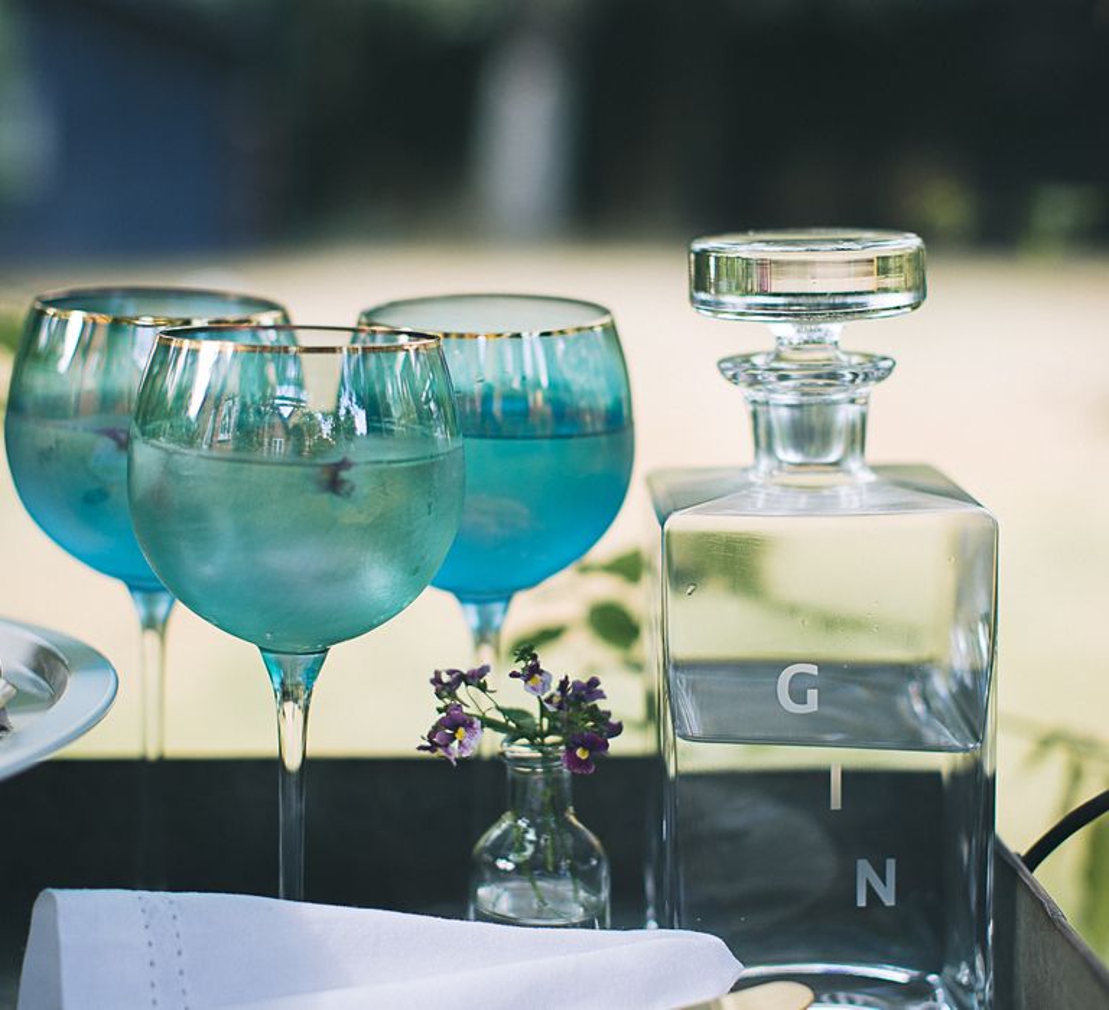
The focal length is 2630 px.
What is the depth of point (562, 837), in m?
0.833
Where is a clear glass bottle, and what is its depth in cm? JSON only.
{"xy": [539, 852], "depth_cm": 83.2}
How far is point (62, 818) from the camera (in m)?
0.942
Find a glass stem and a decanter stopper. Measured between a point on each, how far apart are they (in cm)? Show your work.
Glass stem: pixel (290, 759), depth ≈ 81.1 cm
Decanter stopper: pixel (807, 274), depth ≈ 81.8 cm
Gap across the image ≈ 22.0 cm
Depth gap = 81.8 - 81.1 = 0.7 cm
Total distance = sqrt(gap across the image^2 + depth gap^2) = sqrt(22.0^2 + 0.7^2) = 22.0 cm
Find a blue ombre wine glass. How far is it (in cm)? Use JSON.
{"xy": [295, 495], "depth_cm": 75.5}
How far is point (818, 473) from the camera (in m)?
0.861
